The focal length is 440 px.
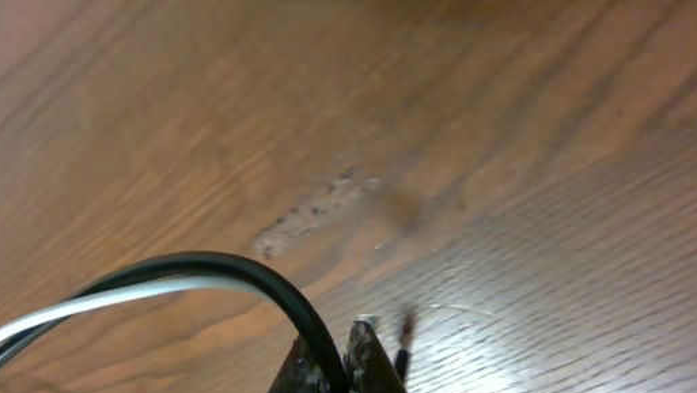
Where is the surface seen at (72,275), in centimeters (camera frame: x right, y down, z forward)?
(-19.2, 5.5, 29.5)

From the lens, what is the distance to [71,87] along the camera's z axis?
26.8cm

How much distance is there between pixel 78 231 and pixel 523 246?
275mm

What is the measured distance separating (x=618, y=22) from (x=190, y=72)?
204 millimetres

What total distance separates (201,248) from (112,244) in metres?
0.070

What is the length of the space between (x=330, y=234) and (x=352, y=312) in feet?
0.145

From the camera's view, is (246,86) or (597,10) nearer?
(597,10)

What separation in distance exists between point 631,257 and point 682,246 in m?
0.019

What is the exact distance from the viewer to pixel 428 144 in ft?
0.694

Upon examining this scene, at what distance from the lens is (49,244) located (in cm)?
29.6

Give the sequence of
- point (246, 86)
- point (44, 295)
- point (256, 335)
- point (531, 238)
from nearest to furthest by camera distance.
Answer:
point (531, 238) < point (246, 86) < point (256, 335) < point (44, 295)

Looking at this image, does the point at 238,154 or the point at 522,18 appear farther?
the point at 238,154

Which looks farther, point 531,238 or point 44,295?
point 44,295

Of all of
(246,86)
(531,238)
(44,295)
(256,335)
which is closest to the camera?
(531,238)

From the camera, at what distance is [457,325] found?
222 mm

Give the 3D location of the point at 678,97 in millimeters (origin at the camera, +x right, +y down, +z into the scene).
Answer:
(131, -39, 181)

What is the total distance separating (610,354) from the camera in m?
0.203

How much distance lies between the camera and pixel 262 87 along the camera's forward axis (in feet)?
0.758

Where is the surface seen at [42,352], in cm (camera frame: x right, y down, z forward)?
(-23.2, 11.9, 31.8)

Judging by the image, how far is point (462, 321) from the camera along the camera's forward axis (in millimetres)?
221

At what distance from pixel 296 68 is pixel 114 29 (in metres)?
0.118

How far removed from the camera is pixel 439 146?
21.0 cm

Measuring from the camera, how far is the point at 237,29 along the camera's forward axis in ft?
0.754
